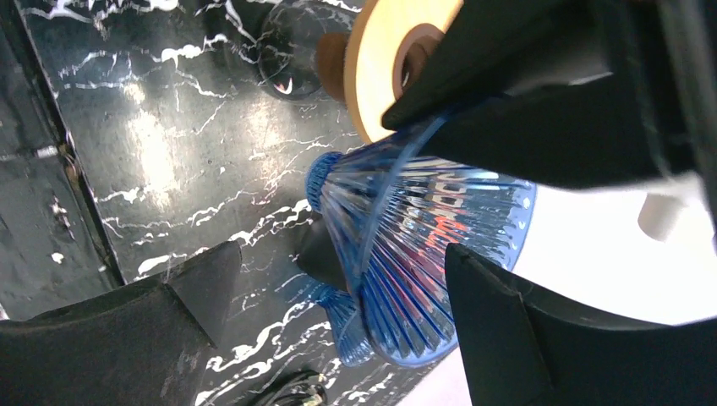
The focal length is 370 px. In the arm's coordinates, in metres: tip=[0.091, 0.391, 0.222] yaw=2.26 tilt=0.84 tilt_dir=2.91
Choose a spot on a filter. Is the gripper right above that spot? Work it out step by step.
Filter: at (404, 203)
Spot straight below the gripper: (173, 153)
Gap right in the image: about 0.024 m
Gap up in the image: about 0.018 m, ignoring height (the point only appears below the landing spot because of the viewpoint)
Image right, in the arm's axes = (cos(yaw), sin(yaw)) = (cos(2.26), sin(2.26)) = (-0.636, 0.772)
Image up, in the arm's axes = (-sin(yaw), cos(yaw)) = (-0.772, -0.636)
Move = gap right * image right + gap up * image up = 0.024 * (-0.636, 0.772) + 0.018 * (-0.772, -0.636) = (-0.029, 0.007) m
New position = tip + move = (0.091, 0.391) + (-0.029, 0.007) = (0.062, 0.398) m
Distance to move = sqrt((-0.029)^2 + 0.007^2) = 0.030 m
Lined up (within 0.02 m)? 0.030 >= 0.02, so no
